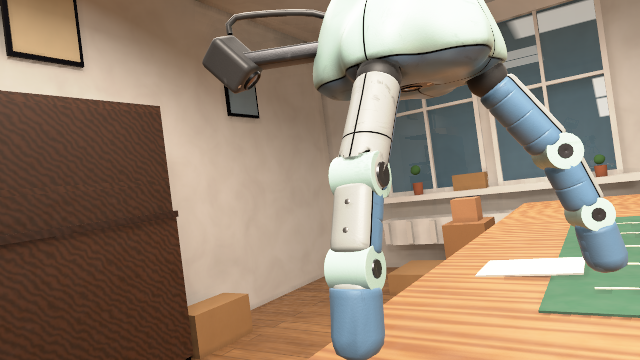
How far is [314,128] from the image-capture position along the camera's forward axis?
4.92 meters

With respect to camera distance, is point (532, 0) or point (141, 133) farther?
point (532, 0)

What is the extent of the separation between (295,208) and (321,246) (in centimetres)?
60.8

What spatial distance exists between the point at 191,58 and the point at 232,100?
0.50m

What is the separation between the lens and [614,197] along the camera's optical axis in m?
2.25

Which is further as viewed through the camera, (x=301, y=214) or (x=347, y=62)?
(x=301, y=214)

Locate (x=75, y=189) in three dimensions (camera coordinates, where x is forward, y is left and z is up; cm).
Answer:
(222.7, 126.8, -4.9)

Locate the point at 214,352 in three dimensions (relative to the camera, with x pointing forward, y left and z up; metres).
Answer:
(2.824, 0.694, -1.135)

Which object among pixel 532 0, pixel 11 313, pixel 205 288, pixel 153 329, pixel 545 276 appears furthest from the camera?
pixel 532 0

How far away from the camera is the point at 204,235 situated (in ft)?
11.18

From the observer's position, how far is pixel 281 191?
4284 millimetres

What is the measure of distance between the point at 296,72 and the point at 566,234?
3769 millimetres

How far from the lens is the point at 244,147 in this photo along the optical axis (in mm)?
3910

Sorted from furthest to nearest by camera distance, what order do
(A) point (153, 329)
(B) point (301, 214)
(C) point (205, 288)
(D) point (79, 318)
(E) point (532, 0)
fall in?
1. (B) point (301, 214)
2. (E) point (532, 0)
3. (C) point (205, 288)
4. (A) point (153, 329)
5. (D) point (79, 318)

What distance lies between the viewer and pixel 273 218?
4.13 meters

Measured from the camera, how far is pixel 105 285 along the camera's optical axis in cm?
230.0

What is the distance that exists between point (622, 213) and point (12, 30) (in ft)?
10.32

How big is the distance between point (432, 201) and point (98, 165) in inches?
125.80

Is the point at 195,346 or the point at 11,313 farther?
the point at 195,346

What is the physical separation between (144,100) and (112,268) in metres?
1.30

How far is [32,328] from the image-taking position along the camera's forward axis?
1993mm

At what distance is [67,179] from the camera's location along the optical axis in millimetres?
2199

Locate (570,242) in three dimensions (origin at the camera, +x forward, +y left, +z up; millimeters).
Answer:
(1239, -723, -180)
